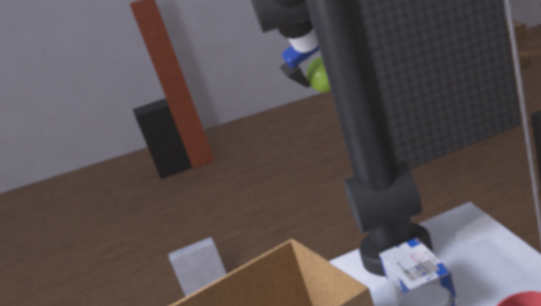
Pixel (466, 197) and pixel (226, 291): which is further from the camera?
Pixel (466, 197)

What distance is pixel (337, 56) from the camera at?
About 42.1 in

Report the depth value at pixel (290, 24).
About 49.7 in

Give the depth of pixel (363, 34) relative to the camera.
About 42.2 in

